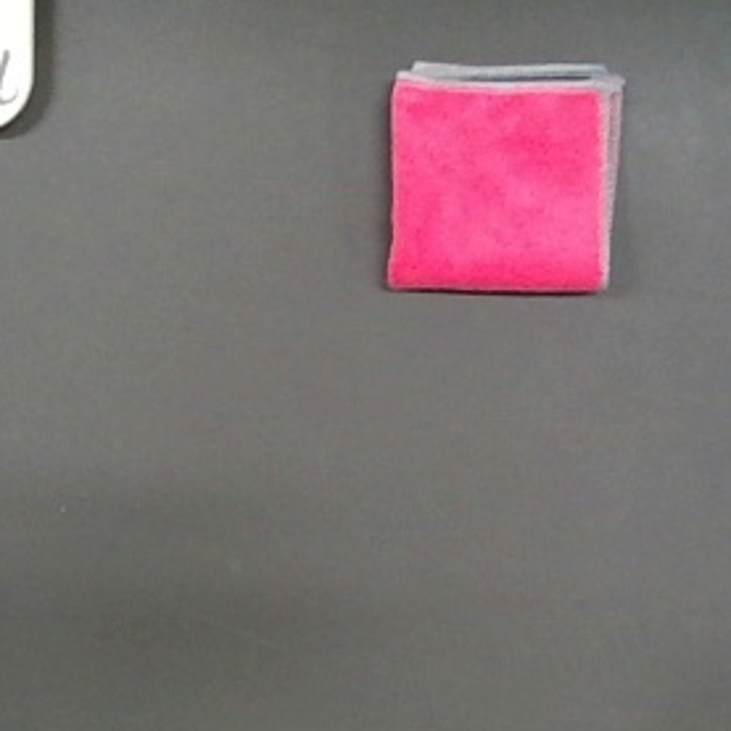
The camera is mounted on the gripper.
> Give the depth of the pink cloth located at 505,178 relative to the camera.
0.556 meters
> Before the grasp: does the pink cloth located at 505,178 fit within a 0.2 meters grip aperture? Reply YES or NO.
YES
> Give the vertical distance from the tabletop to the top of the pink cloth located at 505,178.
0.019 meters
